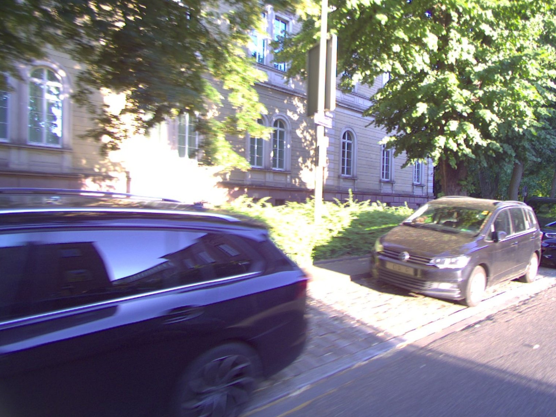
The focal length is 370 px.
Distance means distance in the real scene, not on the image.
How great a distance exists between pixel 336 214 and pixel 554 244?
5.48m

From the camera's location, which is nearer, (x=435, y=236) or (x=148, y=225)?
(x=148, y=225)

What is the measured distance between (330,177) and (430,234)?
20.0 m

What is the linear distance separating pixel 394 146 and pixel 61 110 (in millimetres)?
13995

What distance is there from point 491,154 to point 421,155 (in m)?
2.31

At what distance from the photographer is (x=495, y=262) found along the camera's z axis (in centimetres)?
566

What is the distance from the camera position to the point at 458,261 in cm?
536

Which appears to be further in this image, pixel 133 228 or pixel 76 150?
pixel 76 150

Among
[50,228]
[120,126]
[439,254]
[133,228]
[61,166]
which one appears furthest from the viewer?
[61,166]

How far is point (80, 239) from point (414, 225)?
560 centimetres

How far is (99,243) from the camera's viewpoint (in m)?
2.14

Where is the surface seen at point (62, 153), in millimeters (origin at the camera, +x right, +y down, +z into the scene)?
(-9136, -2262, 16108)

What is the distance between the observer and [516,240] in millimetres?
6358

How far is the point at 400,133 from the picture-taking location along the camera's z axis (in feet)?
49.9

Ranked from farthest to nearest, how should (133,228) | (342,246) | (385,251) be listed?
(342,246) > (385,251) > (133,228)

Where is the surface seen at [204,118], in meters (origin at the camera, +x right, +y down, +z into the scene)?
(-1.50, -1.77, 7.60)

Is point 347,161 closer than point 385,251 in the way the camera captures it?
No

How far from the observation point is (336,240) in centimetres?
798

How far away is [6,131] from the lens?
15084 millimetres

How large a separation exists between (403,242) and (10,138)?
15938mm

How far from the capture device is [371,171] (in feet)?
94.8

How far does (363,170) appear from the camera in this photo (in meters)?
28.2

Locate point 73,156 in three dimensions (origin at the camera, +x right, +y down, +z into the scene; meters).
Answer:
(-8.81, -2.15, 16.42)
